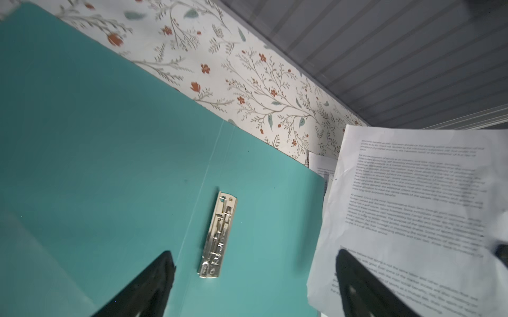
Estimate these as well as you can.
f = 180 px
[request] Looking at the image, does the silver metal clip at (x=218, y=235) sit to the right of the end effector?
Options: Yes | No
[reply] No
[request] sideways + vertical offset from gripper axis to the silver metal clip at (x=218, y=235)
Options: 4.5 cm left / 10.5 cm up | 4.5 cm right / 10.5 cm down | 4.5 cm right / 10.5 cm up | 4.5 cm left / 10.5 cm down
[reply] 4.5 cm left / 10.5 cm down
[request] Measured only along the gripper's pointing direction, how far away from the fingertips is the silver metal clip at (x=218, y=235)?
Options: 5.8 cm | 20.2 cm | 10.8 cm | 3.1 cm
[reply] 10.8 cm
